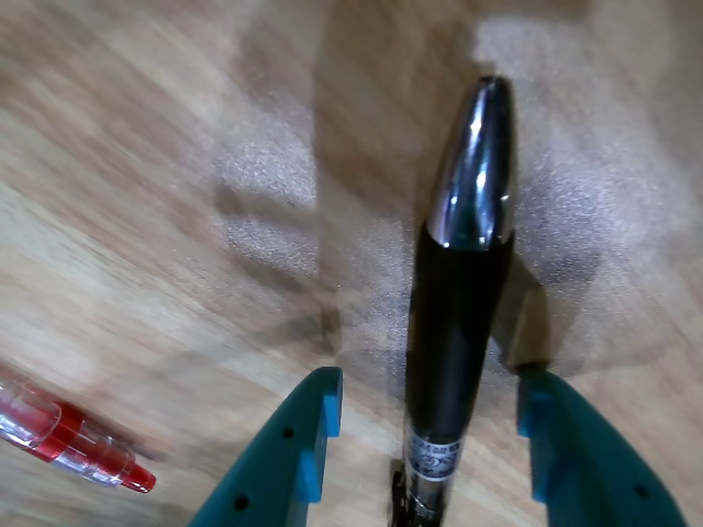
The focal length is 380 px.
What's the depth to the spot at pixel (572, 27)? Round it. The depth is 8 cm.
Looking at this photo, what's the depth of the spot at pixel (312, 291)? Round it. The depth is 12 cm.
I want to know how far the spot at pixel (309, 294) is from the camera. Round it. I'd say 12 cm.
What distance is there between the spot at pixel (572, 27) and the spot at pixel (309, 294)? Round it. Looks like 9 cm.
